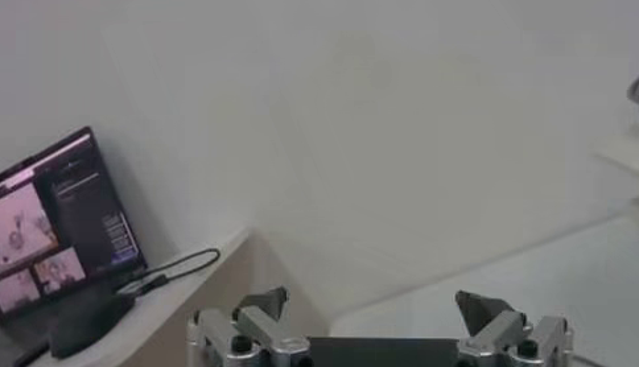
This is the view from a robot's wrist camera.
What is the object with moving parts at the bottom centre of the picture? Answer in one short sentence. It is a robot gripper with two jaws.
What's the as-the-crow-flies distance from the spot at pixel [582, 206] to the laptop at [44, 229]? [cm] I get 88.6 centimetres.
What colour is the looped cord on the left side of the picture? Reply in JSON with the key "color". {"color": "black"}
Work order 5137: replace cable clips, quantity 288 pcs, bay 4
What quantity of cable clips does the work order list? 288 pcs
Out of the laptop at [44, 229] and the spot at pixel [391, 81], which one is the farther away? the laptop at [44, 229]
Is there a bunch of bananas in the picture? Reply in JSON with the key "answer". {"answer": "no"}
